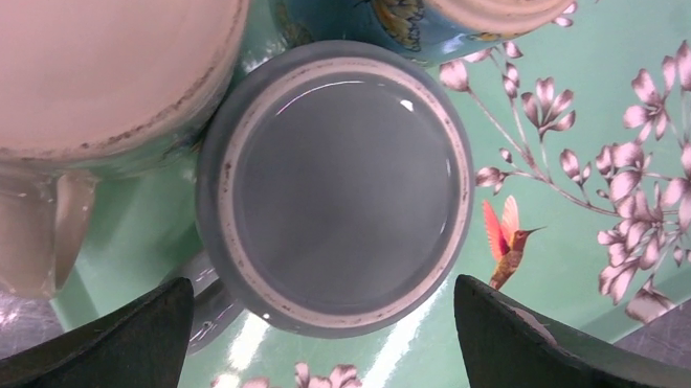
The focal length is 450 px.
<question>Left or right: which way does the large cream stoneware mug @ (56, 53) travel to reach the blue butterfly-patterned mug @ (380, 12) in this shot?</question>
<answer>Right.</answer>
<question>Does the large cream stoneware mug @ (56, 53) have to move farther from or closer to the camera to get to the blue butterfly-patterned mug @ (380, 12)?</question>
<answer>Farther.</answer>
